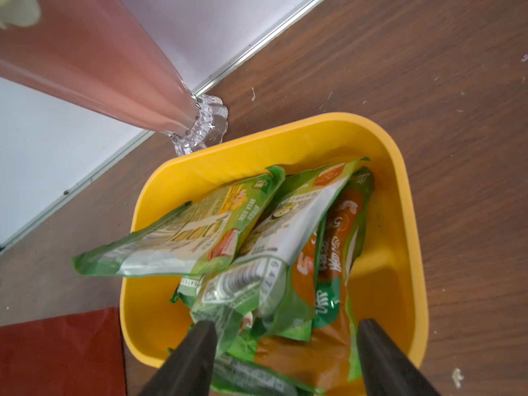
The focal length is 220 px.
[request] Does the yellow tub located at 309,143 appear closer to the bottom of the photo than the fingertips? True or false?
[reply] false
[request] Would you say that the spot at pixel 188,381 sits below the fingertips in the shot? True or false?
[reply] true
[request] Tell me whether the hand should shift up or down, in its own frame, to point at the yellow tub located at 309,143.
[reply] up
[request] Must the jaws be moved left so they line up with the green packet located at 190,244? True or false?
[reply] true
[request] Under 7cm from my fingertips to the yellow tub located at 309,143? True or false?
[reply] false
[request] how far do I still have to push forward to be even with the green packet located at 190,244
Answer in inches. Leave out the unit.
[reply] 2.3
